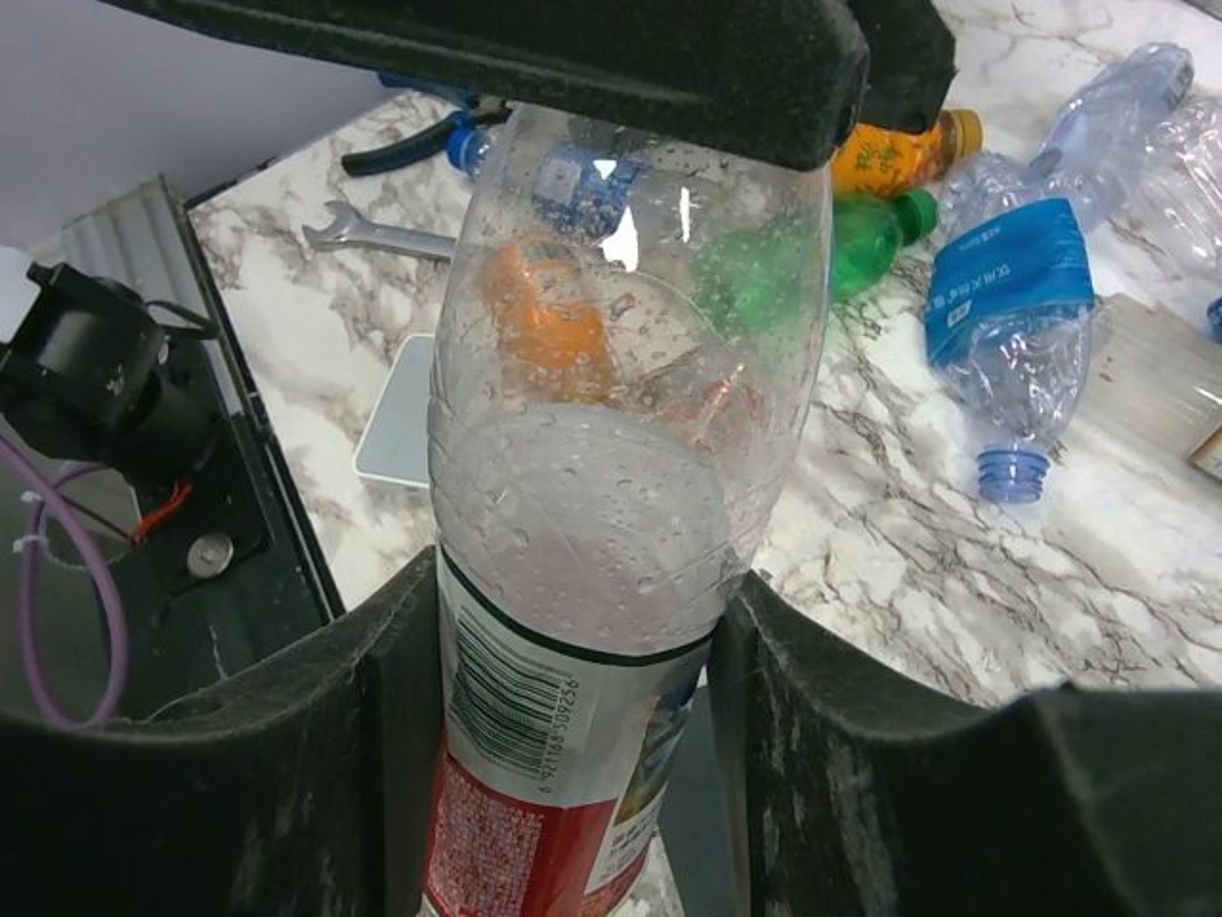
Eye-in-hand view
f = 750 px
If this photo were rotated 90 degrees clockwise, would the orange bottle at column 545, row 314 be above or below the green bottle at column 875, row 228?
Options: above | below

above

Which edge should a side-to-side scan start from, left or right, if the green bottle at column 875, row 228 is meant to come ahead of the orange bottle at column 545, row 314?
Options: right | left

right

